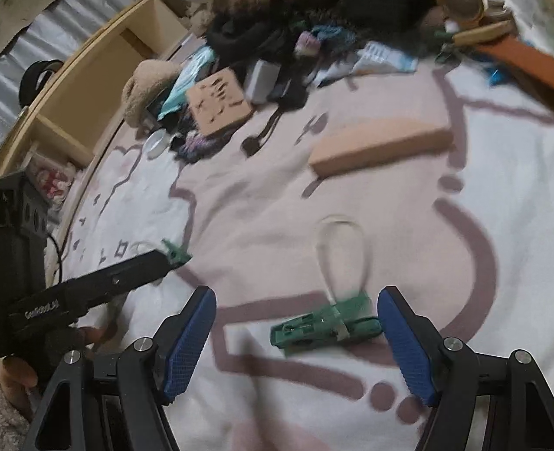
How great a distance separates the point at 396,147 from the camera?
14.0 cm

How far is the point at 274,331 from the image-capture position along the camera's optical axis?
0.124 meters

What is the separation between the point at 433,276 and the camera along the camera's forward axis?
107 mm

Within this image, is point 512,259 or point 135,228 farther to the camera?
point 135,228

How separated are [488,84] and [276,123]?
0.186 meters

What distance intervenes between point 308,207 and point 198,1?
0.914 m

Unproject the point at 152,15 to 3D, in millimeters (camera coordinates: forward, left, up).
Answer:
(802, 564, 895)

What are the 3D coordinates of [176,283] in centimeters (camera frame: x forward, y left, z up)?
(20.4, 8.2, -4.7)

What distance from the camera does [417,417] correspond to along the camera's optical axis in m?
0.080

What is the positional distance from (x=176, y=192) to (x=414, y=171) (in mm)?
236

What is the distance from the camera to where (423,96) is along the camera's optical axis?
0.516 feet

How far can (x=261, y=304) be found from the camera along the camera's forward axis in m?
0.146

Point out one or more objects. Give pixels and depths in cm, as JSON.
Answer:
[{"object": "green clothespin", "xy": [176, 253], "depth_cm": 22.2}]

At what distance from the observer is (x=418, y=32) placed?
0.161 metres

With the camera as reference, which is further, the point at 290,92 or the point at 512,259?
the point at 290,92

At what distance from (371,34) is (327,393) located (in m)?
0.282

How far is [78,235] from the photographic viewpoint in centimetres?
41.6

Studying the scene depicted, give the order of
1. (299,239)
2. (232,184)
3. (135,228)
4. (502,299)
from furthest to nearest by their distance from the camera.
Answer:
1. (135,228)
2. (232,184)
3. (299,239)
4. (502,299)
